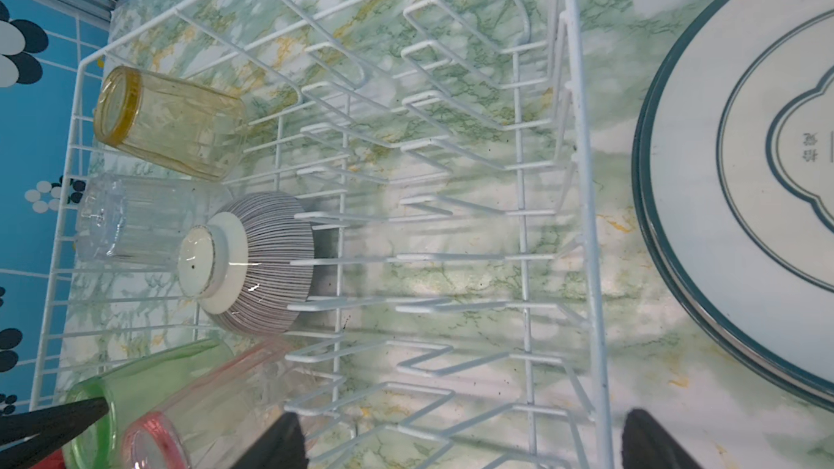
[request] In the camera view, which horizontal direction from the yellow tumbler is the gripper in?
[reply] right
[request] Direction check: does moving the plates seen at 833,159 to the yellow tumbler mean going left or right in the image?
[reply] left
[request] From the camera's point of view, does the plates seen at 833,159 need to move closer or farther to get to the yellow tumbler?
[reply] farther
